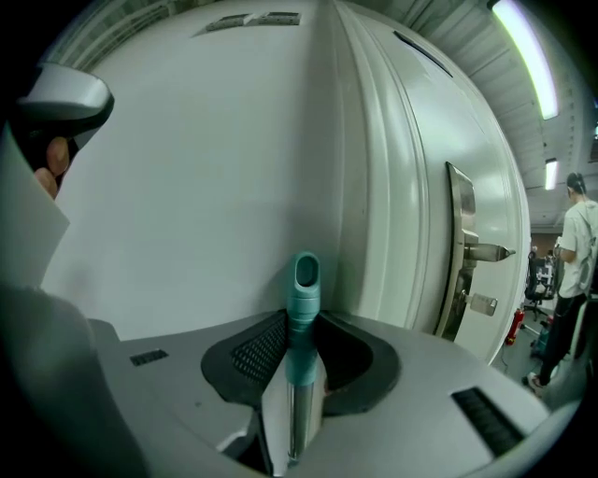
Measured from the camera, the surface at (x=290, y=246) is 10.8 centimetres away.
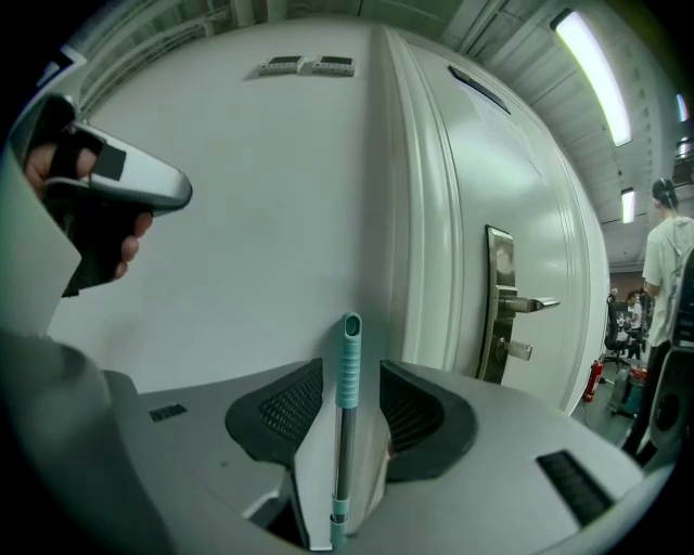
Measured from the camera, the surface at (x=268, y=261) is 17.0 centimetres away.
